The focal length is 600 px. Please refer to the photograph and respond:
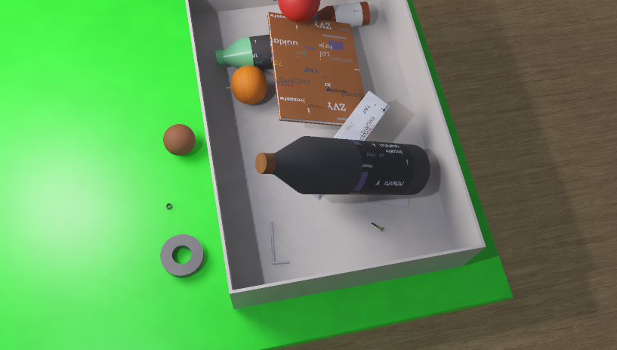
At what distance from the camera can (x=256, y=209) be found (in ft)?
3.484

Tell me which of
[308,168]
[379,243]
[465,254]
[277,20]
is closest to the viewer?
[308,168]

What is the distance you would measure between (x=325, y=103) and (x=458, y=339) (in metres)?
1.047

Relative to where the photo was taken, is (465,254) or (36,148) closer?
(465,254)

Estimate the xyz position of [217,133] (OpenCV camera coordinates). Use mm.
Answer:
(-167, -77, 1115)

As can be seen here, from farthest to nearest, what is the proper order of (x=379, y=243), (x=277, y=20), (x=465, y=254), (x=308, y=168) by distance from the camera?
(x=277, y=20) > (x=379, y=243) > (x=465, y=254) > (x=308, y=168)

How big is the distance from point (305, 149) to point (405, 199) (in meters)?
0.285

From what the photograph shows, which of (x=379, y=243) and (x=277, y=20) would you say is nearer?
(x=379, y=243)

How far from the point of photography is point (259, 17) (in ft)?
4.012

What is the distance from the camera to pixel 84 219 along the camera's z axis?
1.038 m

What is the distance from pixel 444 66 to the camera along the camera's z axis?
2171 mm

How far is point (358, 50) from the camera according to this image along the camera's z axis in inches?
47.54

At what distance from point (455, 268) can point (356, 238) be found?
0.586 ft

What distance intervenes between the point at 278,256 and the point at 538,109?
144.3 centimetres

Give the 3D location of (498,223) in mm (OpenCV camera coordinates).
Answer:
(611, 156, 1948)

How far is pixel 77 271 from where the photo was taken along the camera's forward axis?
100.3 centimetres

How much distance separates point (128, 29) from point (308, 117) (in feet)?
1.431

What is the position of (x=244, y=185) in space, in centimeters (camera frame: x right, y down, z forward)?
(-11.4, 1.9, 107.8)

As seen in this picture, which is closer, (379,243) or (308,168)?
(308,168)

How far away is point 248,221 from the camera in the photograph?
1053mm

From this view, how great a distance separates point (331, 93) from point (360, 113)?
8.2 centimetres

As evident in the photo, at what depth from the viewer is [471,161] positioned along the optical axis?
202.9cm

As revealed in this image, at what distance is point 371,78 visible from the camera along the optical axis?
1.183 m
